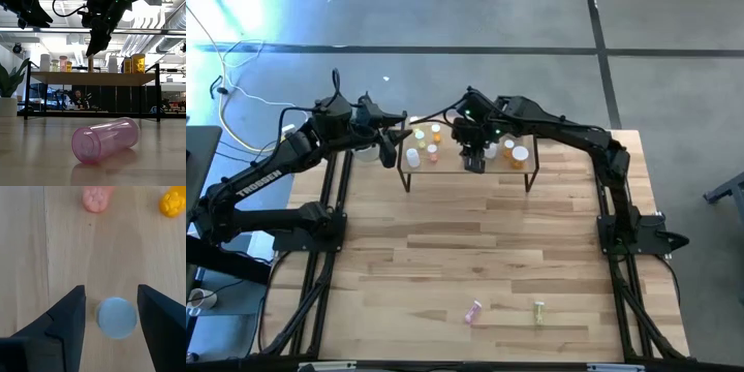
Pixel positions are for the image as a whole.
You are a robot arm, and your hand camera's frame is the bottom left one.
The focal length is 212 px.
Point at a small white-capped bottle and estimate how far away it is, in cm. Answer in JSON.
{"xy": [117, 317], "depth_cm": 10.1}
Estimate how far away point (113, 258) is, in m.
0.180
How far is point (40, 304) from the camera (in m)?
0.307
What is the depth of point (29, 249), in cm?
32.2
